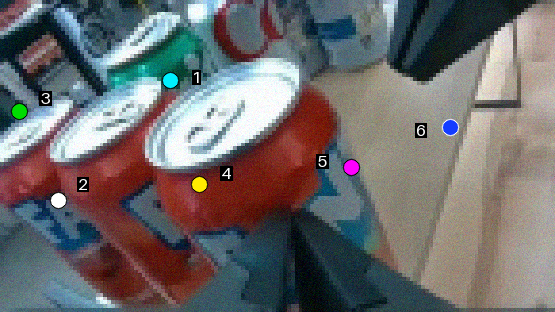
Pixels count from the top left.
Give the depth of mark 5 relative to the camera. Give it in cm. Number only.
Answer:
12.6
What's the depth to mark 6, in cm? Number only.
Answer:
25.8
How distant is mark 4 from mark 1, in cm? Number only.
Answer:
13.2
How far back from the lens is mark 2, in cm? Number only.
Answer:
18.5
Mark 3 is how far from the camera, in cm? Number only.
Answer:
246.4
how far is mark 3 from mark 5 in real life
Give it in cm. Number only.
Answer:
288.5
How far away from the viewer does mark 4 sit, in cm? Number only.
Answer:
10.8
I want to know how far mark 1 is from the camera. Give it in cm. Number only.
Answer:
22.4
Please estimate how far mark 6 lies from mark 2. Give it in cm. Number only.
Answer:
22.7
